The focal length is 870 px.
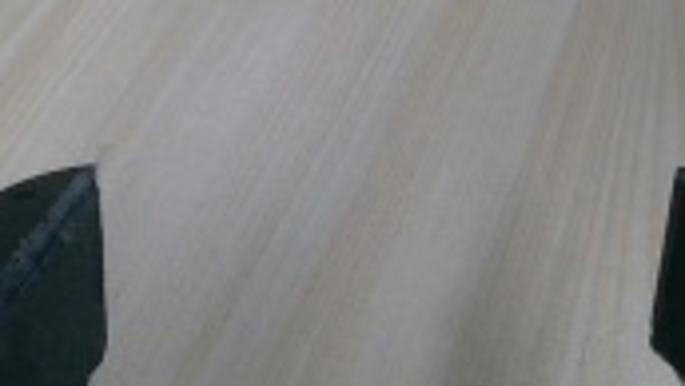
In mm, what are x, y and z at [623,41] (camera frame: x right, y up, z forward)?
(66, 36, 205)

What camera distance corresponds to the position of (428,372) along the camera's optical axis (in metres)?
0.160

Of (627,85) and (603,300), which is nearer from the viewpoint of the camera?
(603,300)

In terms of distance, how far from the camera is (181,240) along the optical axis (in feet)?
0.574

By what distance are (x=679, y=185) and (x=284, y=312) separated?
0.278 feet

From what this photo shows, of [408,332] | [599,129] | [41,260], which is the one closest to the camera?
[41,260]

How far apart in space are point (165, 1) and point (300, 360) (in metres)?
0.100

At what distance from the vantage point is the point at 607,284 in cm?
17.0

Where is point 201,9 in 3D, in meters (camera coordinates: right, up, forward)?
(-0.035, 0.045, 0.210)

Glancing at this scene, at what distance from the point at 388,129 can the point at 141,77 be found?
59 millimetres

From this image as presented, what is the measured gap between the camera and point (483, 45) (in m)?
0.204

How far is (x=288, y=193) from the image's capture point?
0.595 feet

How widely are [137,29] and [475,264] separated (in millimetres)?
99

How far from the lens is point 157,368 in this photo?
160 mm

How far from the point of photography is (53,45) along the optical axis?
0.204 metres

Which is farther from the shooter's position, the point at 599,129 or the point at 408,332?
the point at 599,129

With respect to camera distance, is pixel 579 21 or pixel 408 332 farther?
pixel 579 21

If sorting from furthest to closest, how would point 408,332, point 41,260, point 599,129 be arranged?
point 599,129 > point 408,332 > point 41,260

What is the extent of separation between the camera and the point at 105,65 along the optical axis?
20.0cm

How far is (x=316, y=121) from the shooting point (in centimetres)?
19.1

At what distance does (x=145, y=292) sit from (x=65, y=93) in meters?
0.056

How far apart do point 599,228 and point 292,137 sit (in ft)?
0.219

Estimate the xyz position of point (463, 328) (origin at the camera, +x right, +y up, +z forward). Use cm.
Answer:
(2.3, -2.5, 16.5)
